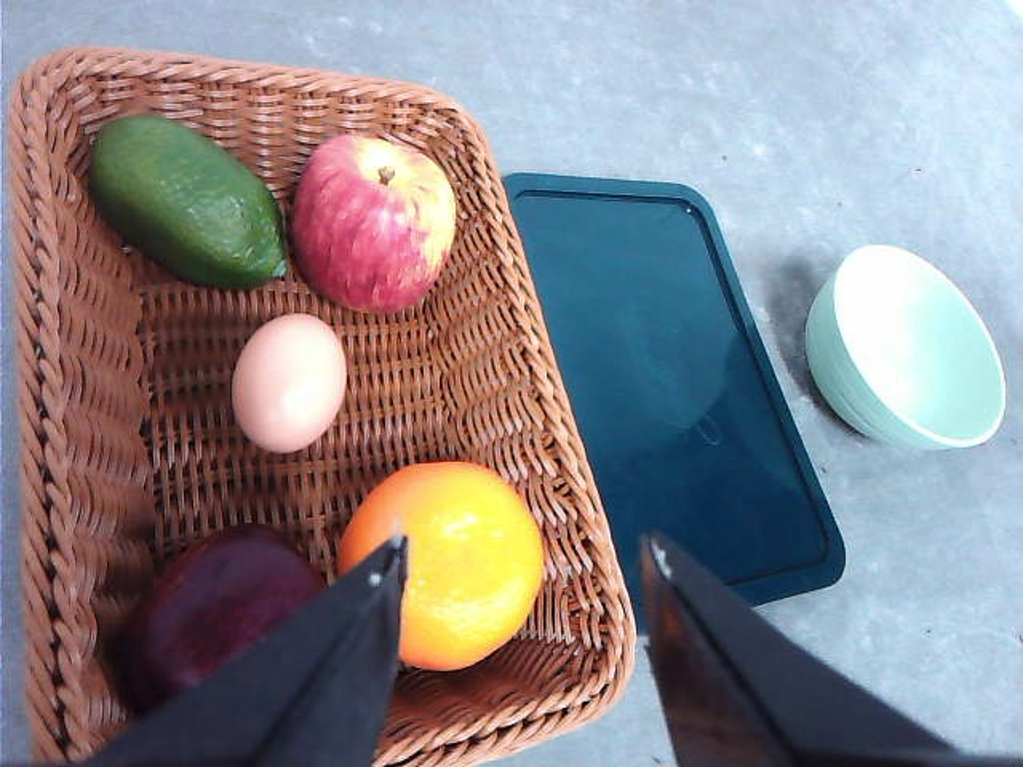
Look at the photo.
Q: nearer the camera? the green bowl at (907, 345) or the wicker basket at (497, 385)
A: The wicker basket.
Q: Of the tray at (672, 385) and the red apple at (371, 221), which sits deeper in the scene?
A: The tray.
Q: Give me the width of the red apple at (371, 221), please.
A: 6.8 cm.
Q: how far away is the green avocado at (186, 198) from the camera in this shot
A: 28.9 cm.
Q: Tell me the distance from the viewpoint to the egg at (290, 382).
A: 28.5 cm.
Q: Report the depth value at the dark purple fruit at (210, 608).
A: 22.5 cm.
